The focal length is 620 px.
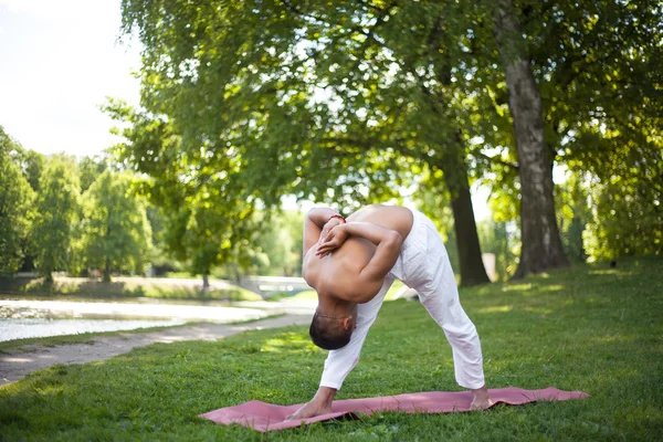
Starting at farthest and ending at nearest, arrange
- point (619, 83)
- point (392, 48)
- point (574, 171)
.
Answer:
point (574, 171), point (619, 83), point (392, 48)

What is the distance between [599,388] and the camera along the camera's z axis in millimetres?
5227

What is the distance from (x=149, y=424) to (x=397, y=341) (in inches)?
233

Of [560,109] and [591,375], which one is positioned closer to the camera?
[591,375]

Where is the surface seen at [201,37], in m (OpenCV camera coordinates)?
(-3.01, -4.26, 14.47)

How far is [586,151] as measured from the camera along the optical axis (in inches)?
747

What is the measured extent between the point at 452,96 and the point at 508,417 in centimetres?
1312

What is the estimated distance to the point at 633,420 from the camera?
4.05 metres

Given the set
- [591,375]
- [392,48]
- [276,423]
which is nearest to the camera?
[276,423]

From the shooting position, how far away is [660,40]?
1572cm

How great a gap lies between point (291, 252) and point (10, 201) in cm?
6389

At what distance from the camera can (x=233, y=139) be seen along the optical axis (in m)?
16.6

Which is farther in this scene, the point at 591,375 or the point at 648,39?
the point at 648,39

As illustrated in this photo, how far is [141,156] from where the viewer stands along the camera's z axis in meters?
19.3

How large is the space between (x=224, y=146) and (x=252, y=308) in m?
8.50

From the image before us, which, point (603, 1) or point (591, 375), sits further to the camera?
point (603, 1)

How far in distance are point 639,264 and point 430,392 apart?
38.2 feet

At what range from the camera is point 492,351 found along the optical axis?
25.4 ft

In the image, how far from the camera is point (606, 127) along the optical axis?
63.7 feet

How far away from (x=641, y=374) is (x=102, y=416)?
4631 millimetres

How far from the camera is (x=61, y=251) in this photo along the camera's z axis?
39.8 feet

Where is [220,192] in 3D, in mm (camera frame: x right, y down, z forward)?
(-3325, -844, 18688)

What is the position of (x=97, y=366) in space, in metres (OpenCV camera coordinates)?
(-2.34, 1.46, 6.26)
